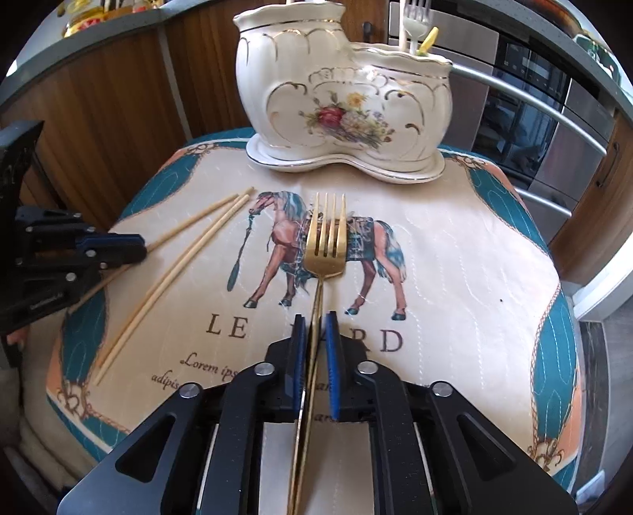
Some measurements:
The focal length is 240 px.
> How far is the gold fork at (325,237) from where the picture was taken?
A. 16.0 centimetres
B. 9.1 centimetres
A
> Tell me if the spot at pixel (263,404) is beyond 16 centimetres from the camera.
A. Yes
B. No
B
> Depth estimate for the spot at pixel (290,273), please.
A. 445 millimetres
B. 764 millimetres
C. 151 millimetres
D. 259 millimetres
C
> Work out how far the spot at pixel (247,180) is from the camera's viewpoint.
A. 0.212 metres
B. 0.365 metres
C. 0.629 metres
A
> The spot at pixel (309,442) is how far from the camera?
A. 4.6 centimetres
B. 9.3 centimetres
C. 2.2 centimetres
B
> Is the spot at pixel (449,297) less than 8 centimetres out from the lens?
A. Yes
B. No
B
